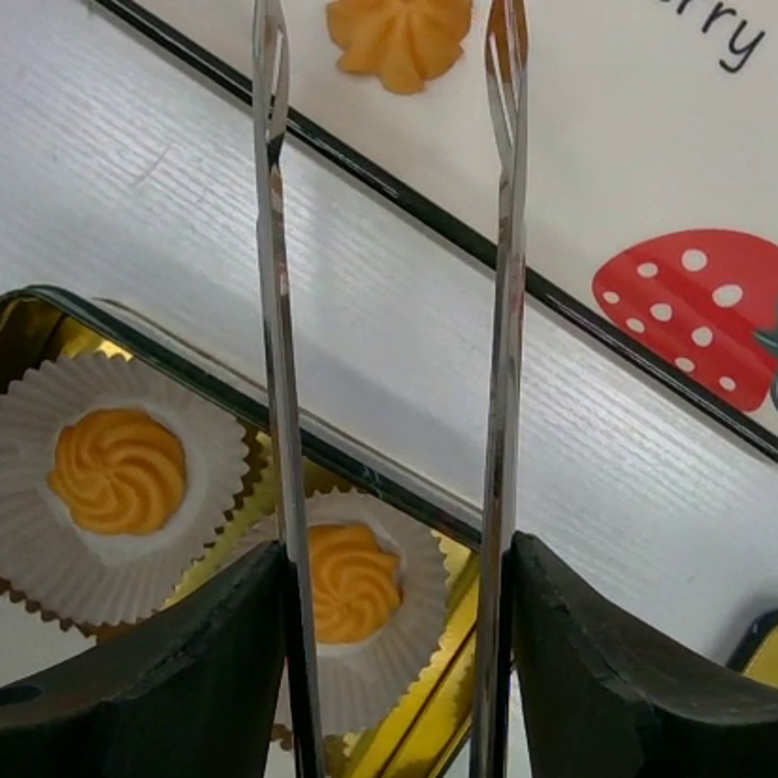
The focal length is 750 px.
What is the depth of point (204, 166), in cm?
23.1
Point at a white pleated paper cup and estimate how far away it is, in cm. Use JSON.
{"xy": [93, 579], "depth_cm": 23.2}
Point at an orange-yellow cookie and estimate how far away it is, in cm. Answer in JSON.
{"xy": [404, 42], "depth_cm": 22.5}
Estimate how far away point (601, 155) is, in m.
0.23
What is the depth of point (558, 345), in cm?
24.7
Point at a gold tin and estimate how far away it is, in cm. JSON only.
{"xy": [387, 767], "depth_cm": 26.0}
